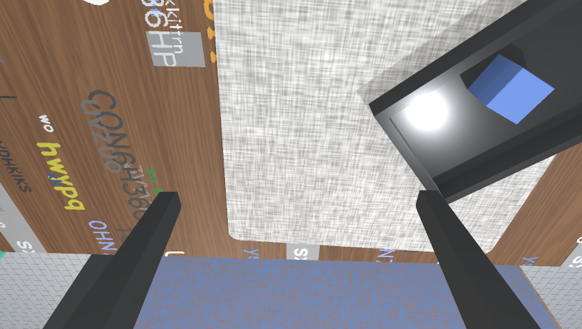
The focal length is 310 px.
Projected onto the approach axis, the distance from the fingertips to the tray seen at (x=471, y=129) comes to 14 cm.
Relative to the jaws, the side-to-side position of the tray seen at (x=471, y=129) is 14 cm right.
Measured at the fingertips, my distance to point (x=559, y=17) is 23 cm.
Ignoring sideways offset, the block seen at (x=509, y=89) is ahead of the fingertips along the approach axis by 11 cm.
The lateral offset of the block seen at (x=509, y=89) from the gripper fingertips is 14 cm right.
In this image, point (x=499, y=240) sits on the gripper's right.
